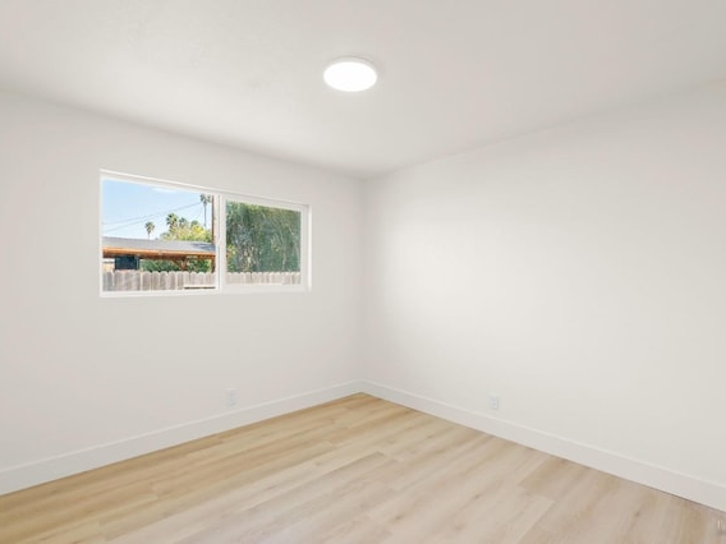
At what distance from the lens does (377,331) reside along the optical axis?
4436mm

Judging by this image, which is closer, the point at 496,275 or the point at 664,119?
the point at 664,119

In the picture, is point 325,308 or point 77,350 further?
point 325,308

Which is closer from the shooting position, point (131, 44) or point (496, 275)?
point (131, 44)

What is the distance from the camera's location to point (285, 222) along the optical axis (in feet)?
13.1

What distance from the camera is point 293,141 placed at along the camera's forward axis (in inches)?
129

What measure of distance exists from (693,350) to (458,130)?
7.03 feet

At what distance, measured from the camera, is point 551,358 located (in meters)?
3.05

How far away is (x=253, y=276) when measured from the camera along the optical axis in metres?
3.70

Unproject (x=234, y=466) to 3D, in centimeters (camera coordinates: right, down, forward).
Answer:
(-92, 139, 274)

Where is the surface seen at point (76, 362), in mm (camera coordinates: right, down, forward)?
(-1962, 616, 2599)

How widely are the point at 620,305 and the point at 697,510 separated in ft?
4.04

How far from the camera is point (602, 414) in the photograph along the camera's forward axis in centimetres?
278

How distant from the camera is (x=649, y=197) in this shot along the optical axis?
8.51ft

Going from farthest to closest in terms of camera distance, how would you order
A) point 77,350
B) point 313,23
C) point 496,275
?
point 496,275 > point 77,350 > point 313,23

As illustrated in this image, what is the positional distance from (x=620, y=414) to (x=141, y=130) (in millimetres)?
3997

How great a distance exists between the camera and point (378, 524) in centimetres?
213

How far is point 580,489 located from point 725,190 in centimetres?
201

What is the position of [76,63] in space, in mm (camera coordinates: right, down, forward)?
(-1540, -1119, 2041)

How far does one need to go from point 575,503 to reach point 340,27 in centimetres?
292

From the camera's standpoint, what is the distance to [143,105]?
2553mm

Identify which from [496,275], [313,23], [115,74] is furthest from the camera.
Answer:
[496,275]

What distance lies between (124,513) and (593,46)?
353cm
